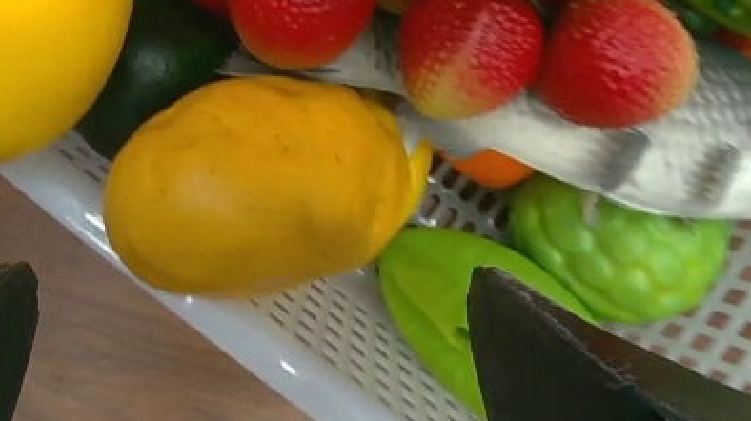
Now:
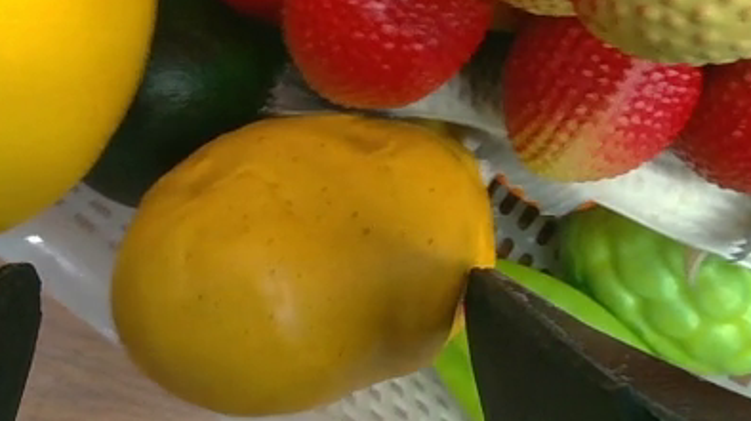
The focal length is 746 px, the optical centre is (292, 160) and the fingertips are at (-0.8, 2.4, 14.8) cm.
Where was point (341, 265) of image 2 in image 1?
[268, 172]
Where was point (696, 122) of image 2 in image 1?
[544, 70]
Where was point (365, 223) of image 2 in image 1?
[284, 142]
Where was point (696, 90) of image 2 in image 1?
[534, 41]
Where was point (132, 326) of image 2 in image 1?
[113, 220]
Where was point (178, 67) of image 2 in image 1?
[158, 46]
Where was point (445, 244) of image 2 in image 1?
[348, 161]
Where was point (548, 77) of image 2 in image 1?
[419, 34]
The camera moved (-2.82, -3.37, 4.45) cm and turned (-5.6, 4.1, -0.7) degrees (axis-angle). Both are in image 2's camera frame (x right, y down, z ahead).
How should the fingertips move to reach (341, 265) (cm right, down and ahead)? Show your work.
Match in image 1: (268, 172)
Lens distortion: small
Corrected for the turn = (268, 172) rotated by (5.6, -4.1, 0.7) degrees = (214, 98)
Parallax in y = 98 - 265 = -167 px
Pixels from centre = 98 - 160 = -62 px
Depth = (focal length × move down - pixels from centre × move ahead) / parallax = (746 × (-3.37) - (-62) × 4.45) / (-167) = (-2514.02 - (-275.9)) / (-167) = -2238.12 / (-167) = 13.4 cm
Right of the camera = (x - centre x) × depth / focal length = (341 - 292) × 13.4 / 746 = 0.9 cm
Down from the camera = (y - centre y) × depth / focal length = (265 - 160) × 13.4 / 746 = 1.9 cm
Offset = (right, down, depth) - fingertips = (0.9, 1.9, 13.4) - (-0.8, 2.4, 14.8) = (1.7, -0.5, -1.4) cm
Is that point where the fingertips would close? maybe
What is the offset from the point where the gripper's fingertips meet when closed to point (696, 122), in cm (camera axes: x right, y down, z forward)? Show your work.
Match in image 1: (544, 70)
Lens distortion: small
Corrected for the turn = (544, 70) rotated by (5.6, -4.1, 0.7) degrees = (491, 0)
Parallax in x = 491 - 696 = -205 px
Pixels from centre = 491 - 292 = 199 px
Depth = (focal length × move right - pixels from centre × move ahead) / parallax = (746 × (-2.82) - 199 × 4.45) / (-205) = (-2103.72 - 885.55) / (-205) = -2989.27 / (-205) = 14.6 cm
Right of the camera = (x - centre x) × depth / focal length = (696 - 292) × 14.6 / 746 = 7.9 cm
Down from the camera = (y - centre y) × depth / focal length = (122 - 160) × 14.6 / 746 = -0.7 cm
Offset = (right, down, depth) - fingertips = (7.9, -0.7, 14.6) - (-0.8, 2.4, 14.8) = (8.7, -3.1, -0.2) cm
Is that point where the fingertips would close? no
